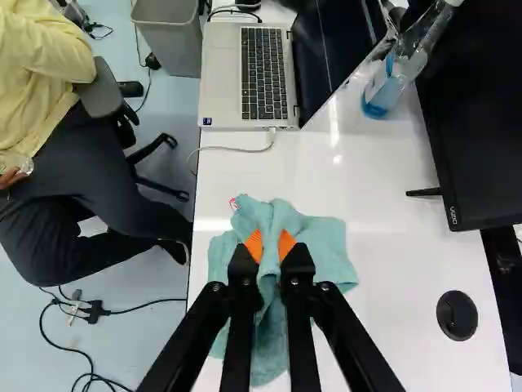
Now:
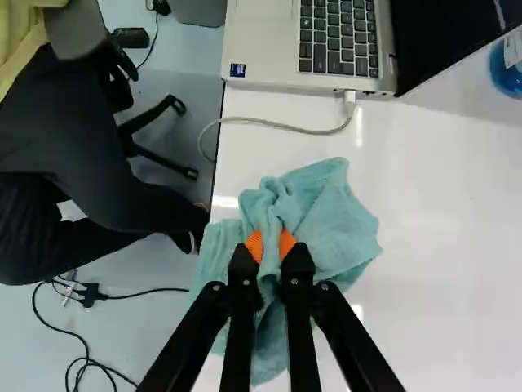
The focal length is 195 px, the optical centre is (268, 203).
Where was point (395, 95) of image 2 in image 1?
[298, 127]
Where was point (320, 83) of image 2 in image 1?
[254, 125]
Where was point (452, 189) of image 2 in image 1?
[337, 177]
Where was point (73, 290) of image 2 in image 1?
[79, 308]
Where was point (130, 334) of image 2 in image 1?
[132, 346]
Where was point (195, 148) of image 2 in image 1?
[185, 174]
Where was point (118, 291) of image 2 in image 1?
[120, 305]
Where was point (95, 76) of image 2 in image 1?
[108, 124]
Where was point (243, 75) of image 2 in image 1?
[210, 124]
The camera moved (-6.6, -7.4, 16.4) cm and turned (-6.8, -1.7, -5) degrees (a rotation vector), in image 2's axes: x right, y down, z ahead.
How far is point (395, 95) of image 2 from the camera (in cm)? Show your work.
Match in image 1: (298, 127)
Lens distortion: small
With the camera's turn undone = (298, 127) rotated by (6.8, 1.7, 5) degrees = (314, 102)
Disparity in x = 314 - 395 = -81 px
Pixels from centre = 314 - 268 = 46 px
Depth = (focal length * move right - pixels from centre * move ahead) / disparity = (195 * (-6.6) - 46 * 16.4) / (-81) = (-1287 - 754.4) / (-81) = -2041.4 / (-81) = 25.2 cm
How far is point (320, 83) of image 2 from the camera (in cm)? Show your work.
Match in image 1: (254, 125)
Lens distortion: small
With the camera's turn undone = (254, 125) rotated by (6.8, 1.7, 5) degrees = (267, 96)
Disparity in x = 267 - 320 = -53 px
Pixels from centre = 267 - 268 = -1 px
Depth = (focal length * move right - pixels from centre * move ahead) / disparity = (195 * (-6.6) - (-1) * 16.4) / (-53) = (-1287 - (-16.4)) / (-53) = -1270.6 / (-53) = 24.0 cm
